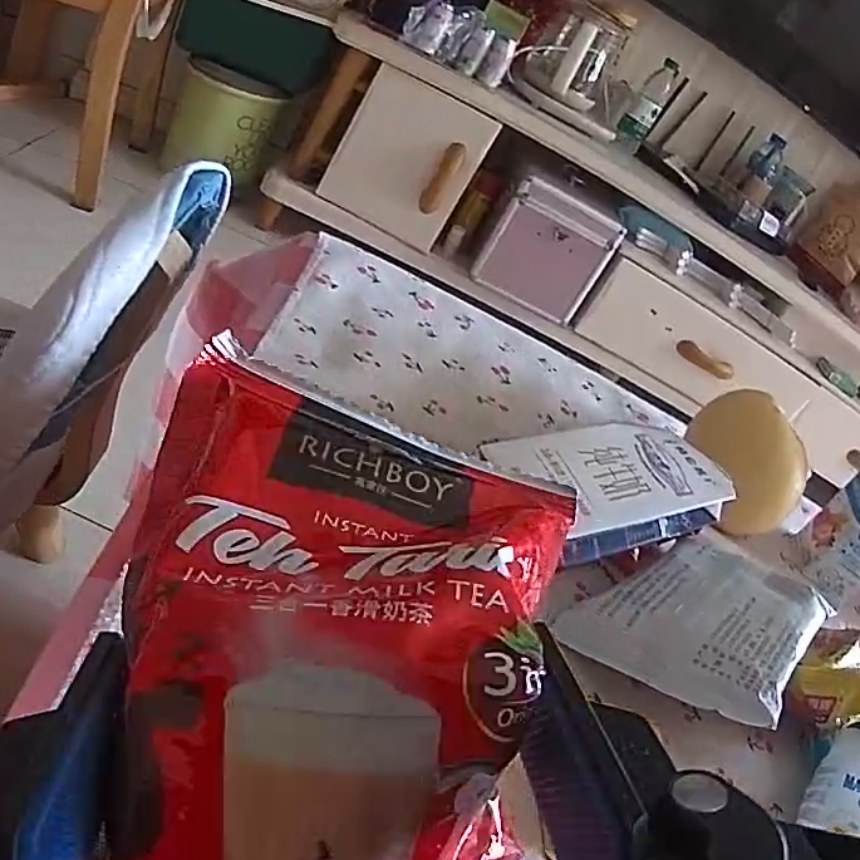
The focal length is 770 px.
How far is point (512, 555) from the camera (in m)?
0.115
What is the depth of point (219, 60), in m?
1.339
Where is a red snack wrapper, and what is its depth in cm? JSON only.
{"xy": [330, 589], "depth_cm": 10.7}
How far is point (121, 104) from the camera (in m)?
1.510
